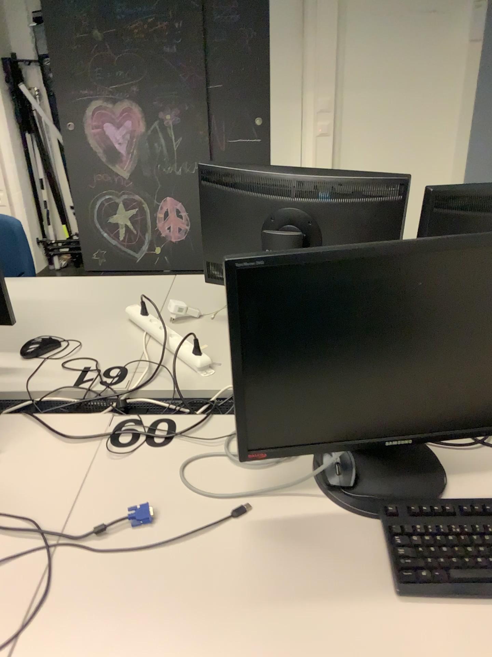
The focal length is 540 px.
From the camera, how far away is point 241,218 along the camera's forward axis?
57.9 inches

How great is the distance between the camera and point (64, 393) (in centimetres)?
138

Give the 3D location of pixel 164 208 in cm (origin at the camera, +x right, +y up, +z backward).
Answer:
(-59, 82, -394)

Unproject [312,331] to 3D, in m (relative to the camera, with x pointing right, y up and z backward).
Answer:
(0.11, -0.02, -0.86)

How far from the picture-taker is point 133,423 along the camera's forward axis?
1.23m

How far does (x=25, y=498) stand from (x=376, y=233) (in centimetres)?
100

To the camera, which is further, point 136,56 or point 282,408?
point 136,56

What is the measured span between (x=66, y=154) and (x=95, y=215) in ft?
1.57

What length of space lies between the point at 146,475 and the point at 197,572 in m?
0.26

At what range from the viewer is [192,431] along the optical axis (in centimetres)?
120

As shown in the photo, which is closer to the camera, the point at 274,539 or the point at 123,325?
the point at 274,539

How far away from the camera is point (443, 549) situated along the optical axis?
85 centimetres

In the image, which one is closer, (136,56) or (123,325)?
(123,325)

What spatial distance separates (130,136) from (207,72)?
26.6 inches

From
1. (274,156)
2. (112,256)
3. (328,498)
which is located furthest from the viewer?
(112,256)

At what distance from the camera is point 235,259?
80 centimetres

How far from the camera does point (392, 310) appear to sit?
86cm

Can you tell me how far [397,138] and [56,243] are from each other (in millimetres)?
2652

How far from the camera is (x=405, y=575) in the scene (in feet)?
2.70

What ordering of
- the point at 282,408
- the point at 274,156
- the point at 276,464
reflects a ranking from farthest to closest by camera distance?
the point at 274,156 → the point at 276,464 → the point at 282,408

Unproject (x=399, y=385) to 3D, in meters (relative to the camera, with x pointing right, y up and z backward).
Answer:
(0.26, -0.11, -0.92)

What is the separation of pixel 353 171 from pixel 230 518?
87 centimetres

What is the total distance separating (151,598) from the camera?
82 centimetres
